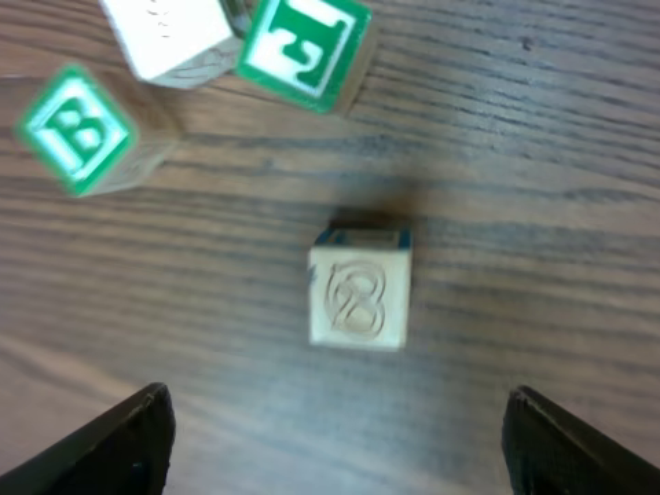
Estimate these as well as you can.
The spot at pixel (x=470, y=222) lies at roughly 5.9 in from the camera.
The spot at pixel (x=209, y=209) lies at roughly 6.5 in from the camera.
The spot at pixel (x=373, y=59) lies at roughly 5.6 in from the camera.
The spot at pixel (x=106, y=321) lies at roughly 7.3 in from the camera.
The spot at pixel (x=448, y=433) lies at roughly 6.7 in from the camera.
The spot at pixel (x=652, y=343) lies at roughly 5.8 in from the camera.
